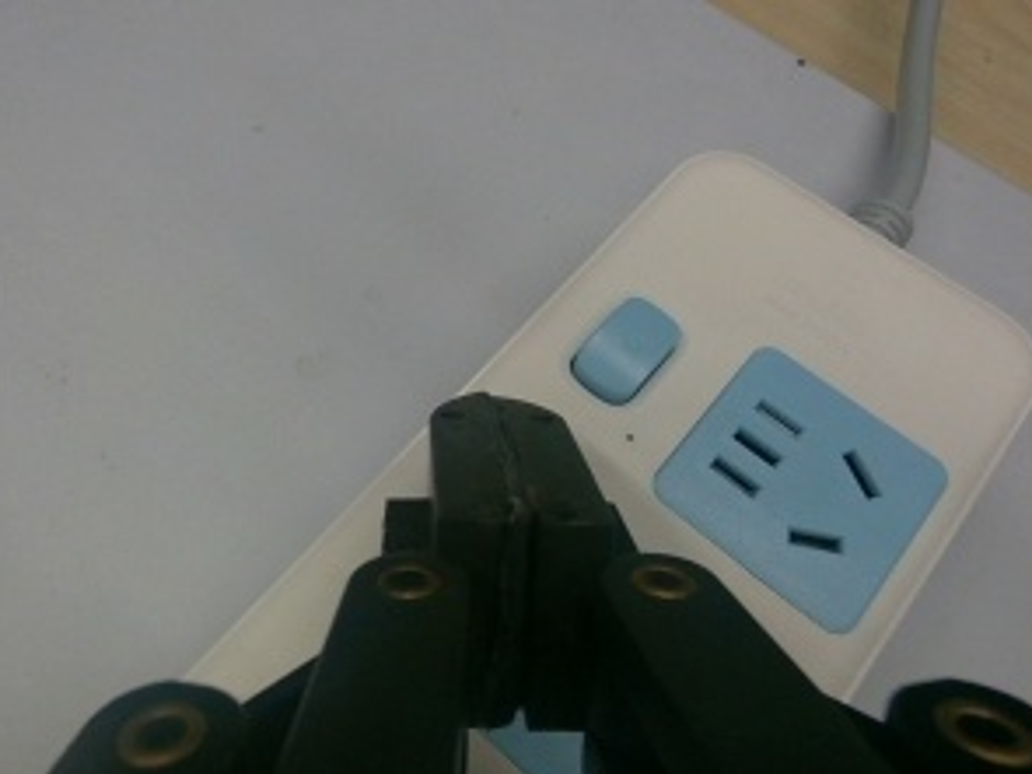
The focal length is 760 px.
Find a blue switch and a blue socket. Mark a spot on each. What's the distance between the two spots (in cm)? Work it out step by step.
Blue switch: at (624, 344), depth ≈ 12.0 cm
Blue socket: at (806, 478), depth ≈ 11.3 cm
Offset across the image ≈ 3.2 cm
Depth offset = 12.0 - 11.3 = 0.7 cm
Straight-line distance = √(offset across the image² + depth offset²) = √(3.2² + 0.7²) = 3.3 cm
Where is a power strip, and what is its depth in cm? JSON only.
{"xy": [771, 436], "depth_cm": 11.5}
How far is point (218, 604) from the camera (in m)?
0.13
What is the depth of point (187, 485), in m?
0.14
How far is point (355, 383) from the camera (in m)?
0.15
